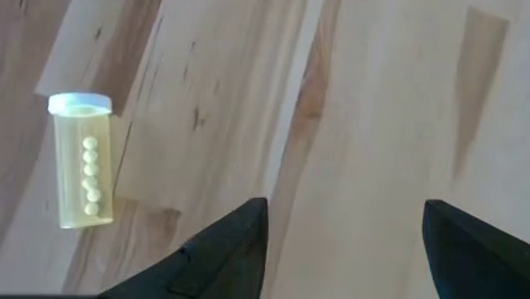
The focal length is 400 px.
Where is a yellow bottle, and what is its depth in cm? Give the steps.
Location: (80, 110)
Endpoints: (79, 93), (82, 226)
Size in the image = √((82 − 79)² + (226 − 93)²) = 133 px
Real size ≈ 6.5 cm
Distance from the camera = focal length × real size ÷ size in the image = 400 × 6.5 ÷ 133 = 19.5 cm
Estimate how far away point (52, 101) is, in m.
0.19
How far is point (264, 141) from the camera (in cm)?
21.9
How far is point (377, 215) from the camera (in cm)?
22.7
